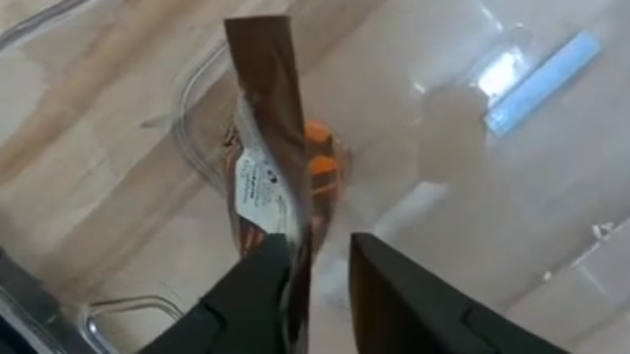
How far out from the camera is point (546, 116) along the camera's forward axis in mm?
192

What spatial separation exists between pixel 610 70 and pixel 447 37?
0.184ft

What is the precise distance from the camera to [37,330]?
203 millimetres

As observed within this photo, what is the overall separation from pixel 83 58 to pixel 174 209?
0.065 metres

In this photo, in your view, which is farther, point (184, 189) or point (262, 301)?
point (184, 189)

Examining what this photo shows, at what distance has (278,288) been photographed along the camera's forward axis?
0.267 feet

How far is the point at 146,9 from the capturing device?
0.186 metres

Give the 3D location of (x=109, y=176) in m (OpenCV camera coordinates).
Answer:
(-0.079, 0.000, 0.200)

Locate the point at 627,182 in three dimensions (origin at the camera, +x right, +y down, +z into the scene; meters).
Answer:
(0.109, 0.002, 0.197)

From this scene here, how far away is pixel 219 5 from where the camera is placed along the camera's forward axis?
0.186 meters

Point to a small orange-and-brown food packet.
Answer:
(272, 141)

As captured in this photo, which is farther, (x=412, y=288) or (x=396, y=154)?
(x=396, y=154)

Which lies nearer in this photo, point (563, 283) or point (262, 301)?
point (262, 301)

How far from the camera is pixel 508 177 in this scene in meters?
0.197

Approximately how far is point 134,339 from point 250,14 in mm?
138

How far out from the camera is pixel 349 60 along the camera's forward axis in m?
0.189

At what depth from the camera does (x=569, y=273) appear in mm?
205

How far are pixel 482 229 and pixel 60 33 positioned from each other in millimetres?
171
